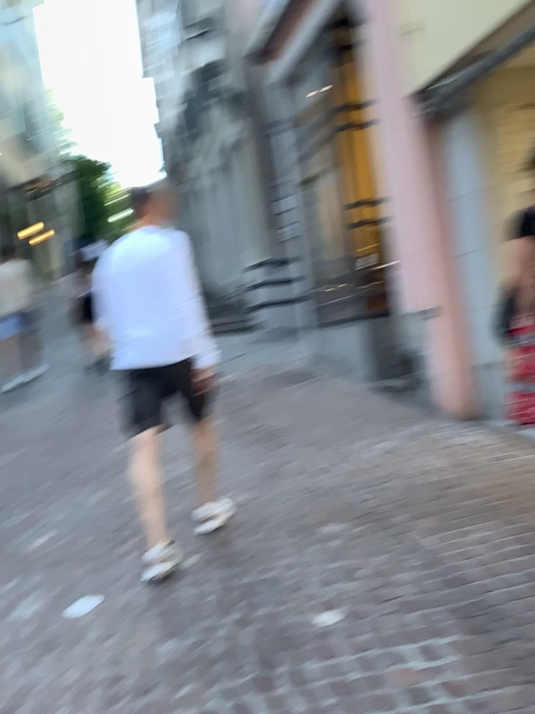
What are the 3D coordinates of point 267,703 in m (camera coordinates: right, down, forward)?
(0.00, 1.07, 2.51)

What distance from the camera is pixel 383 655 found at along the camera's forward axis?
9.04 ft

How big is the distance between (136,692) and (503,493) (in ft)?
7.35

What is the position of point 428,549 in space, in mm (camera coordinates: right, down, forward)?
(722, 861, 3611)

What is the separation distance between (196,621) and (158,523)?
81cm

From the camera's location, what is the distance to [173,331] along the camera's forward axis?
12.2 feet

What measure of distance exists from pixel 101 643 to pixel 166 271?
1.64 meters

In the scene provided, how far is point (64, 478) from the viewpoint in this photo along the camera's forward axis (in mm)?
4767

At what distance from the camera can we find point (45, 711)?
2591 millimetres

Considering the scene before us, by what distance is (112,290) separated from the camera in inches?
145

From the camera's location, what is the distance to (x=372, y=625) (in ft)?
9.74

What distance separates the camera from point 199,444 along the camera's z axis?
14.1 ft

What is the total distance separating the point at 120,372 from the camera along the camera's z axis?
3674 millimetres

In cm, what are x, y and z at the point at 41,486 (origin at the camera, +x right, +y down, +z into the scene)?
(-132, 75, 471)

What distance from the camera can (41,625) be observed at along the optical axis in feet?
10.5

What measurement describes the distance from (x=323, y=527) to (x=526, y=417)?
3.90 feet
